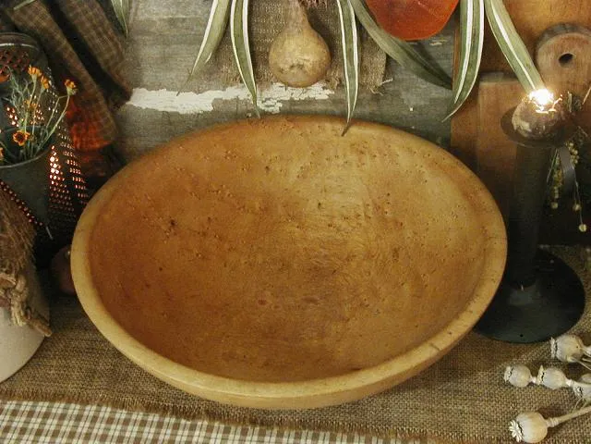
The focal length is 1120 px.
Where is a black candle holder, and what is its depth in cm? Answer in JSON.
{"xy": [528, 266], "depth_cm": 100.2}
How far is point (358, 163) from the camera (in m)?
1.017
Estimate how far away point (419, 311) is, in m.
0.941
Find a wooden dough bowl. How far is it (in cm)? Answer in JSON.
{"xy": [290, 260], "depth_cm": 101.6}
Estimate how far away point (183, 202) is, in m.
1.015
